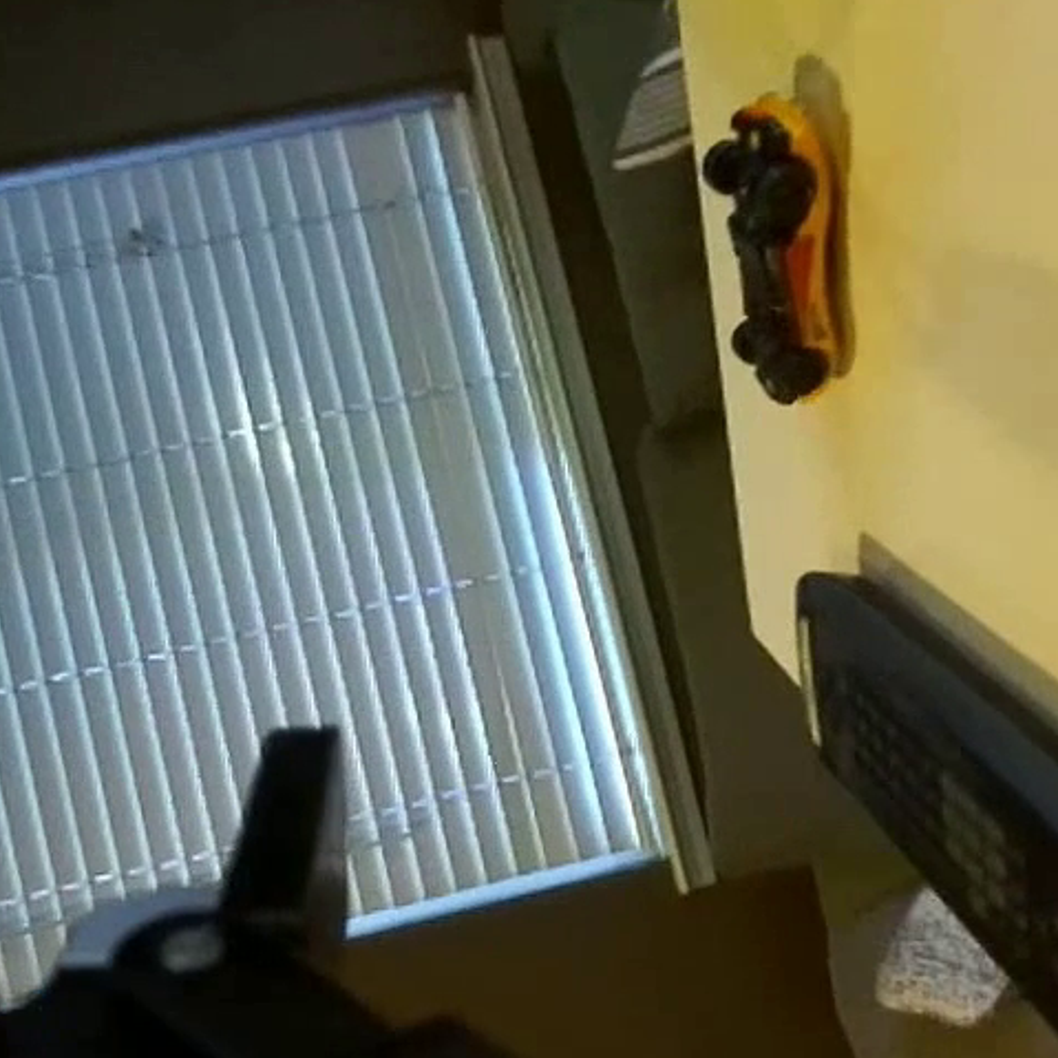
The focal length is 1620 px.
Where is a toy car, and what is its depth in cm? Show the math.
Location: (765, 164)
Opposite edges: (754, 102), (806, 396)
Size in the image = √((806 - 754)² + (396 - 102)²) = 299 px
Physical size ≈ 6.8 cm
Depth = focal length × physical size / size in the image = 1620 × 6.8 / 299 = 36.8 cm
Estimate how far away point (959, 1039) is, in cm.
179.4
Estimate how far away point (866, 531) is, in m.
0.397
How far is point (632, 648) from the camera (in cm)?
227.7
